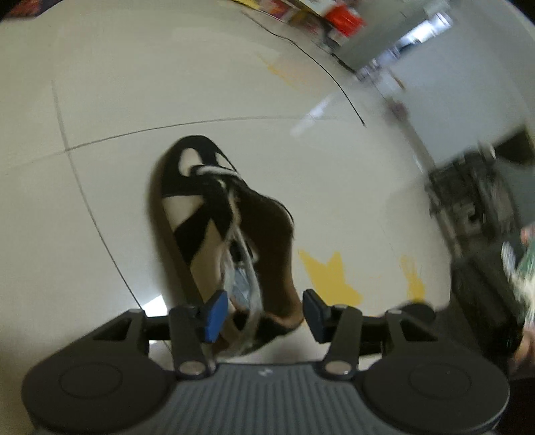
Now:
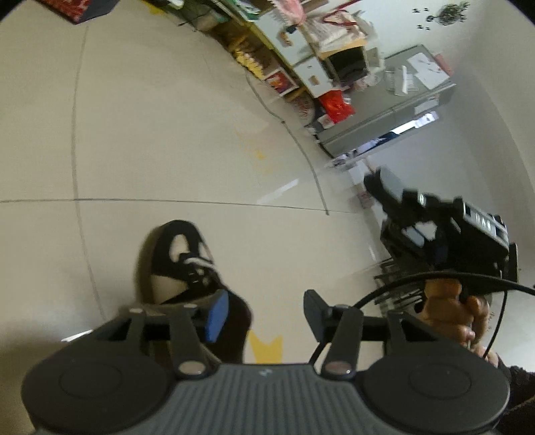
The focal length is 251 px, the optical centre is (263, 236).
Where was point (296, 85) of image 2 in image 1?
[296, 7]
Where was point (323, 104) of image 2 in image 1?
[331, 21]
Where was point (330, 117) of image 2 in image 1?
[342, 33]
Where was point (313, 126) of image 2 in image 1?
[327, 44]
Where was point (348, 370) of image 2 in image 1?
on the gripper
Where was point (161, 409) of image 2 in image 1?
on the gripper
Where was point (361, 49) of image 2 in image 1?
out of view
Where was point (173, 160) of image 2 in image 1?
[174, 87]
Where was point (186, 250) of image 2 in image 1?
[200, 162]
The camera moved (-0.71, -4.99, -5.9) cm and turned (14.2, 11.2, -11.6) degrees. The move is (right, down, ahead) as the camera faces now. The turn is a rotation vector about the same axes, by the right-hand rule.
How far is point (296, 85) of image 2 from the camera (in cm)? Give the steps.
In image 1: (296, 7)
Lens distortion: too large to triangulate
Estimated depth: about 154.2 cm
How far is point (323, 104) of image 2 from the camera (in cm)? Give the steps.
In image 1: (331, 21)
Lens distortion: too large to triangulate
Estimated depth: about 176.2 cm
